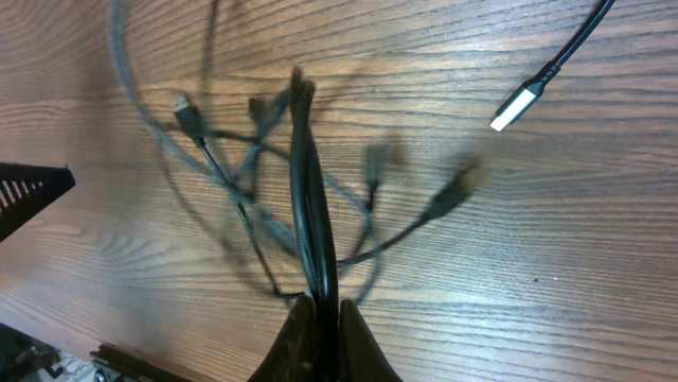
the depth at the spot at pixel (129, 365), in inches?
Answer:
~19.8in
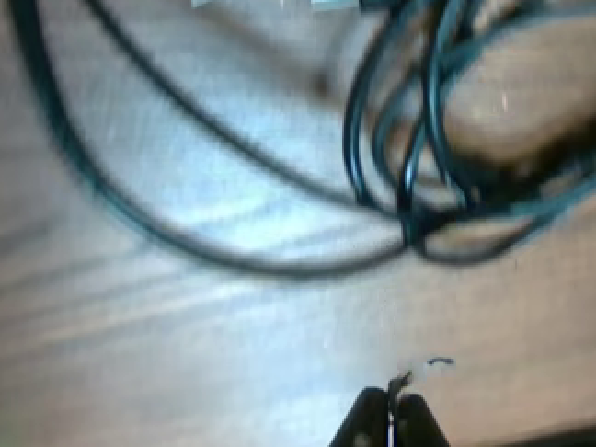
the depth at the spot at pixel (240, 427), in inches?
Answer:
~11.4in
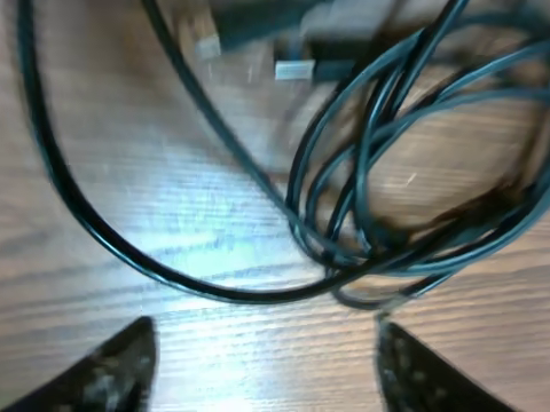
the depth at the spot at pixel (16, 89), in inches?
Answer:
~4.7in
